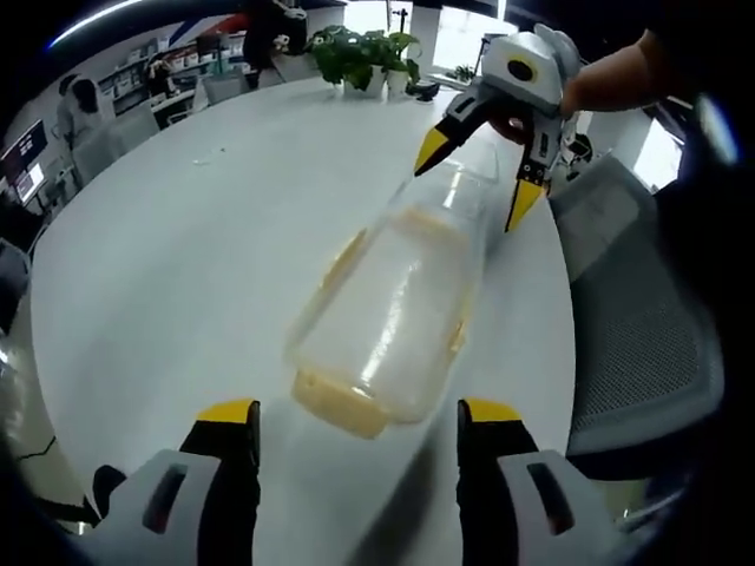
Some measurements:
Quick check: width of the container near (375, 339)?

It measures about 120 mm.

